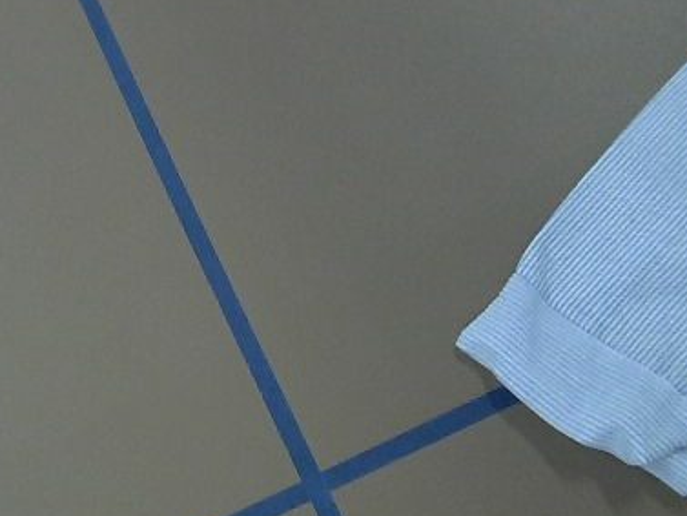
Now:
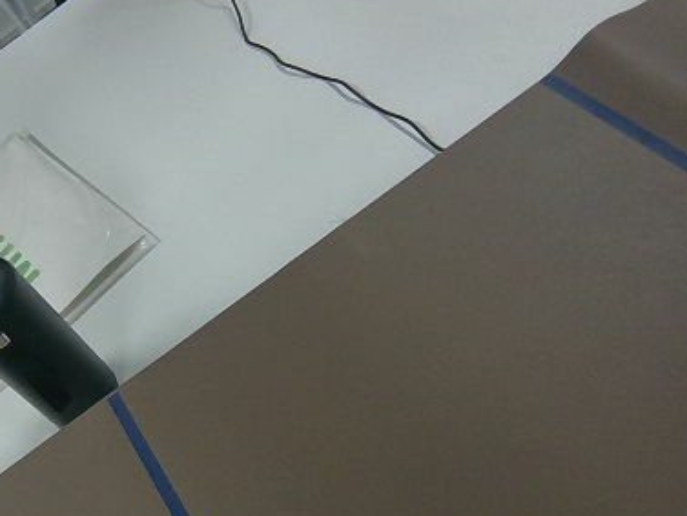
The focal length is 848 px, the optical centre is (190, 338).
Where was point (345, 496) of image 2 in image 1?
[292, 23]
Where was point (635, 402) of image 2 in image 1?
out of view
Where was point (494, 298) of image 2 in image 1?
out of view
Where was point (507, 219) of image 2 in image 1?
out of view
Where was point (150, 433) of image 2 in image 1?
out of view
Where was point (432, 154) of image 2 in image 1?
out of view
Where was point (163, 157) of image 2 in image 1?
out of view
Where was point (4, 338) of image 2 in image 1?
out of view
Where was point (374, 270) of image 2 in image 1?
out of view
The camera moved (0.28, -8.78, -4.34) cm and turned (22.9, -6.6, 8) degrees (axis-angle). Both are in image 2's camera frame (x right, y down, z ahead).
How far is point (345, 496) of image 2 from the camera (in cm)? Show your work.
Same point in image 1: (292, 23)
Lens distortion: small
Corrected for the turn = (292, 23) rotated by (-22.9, 6.6, -8) degrees = (364, 355)
Disparity in y = 355 - 496 = -141 px
Pixels from centre = 355 - 338 = 17 px
Depth = (focal length * move down - pixels from centre * move ahead) / disparity = (848 * (-8.78) - 17 * (-4.34)) / (-141) = (-7445.44 - (-73.78)) / (-141) = -7371.66 / (-141) = 52.3 cm
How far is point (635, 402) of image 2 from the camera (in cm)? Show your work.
Same point in image 1: out of view, so can't triangulate
Depth by eye ≈ 48.3 cm
